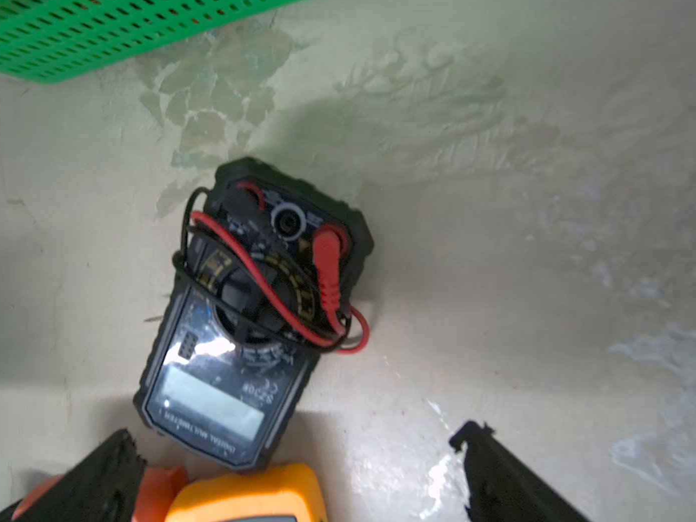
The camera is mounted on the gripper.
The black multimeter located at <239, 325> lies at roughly 127mm from the camera.
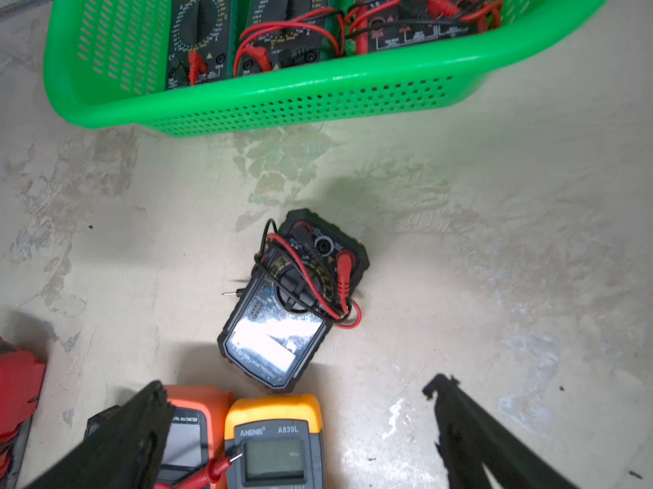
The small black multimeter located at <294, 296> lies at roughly 184mm from the camera.
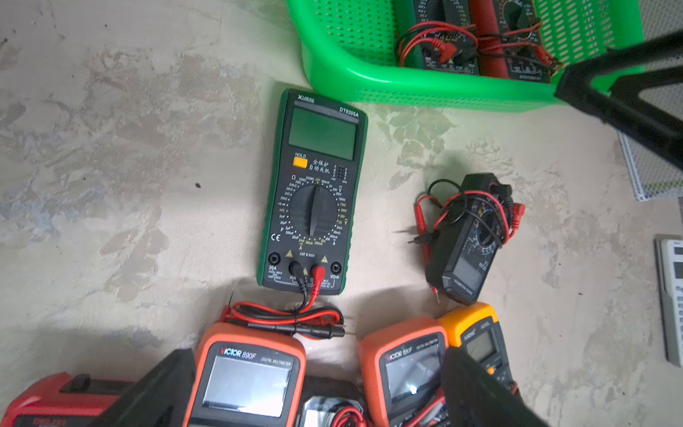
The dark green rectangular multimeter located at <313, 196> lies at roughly 228mm from the camera.
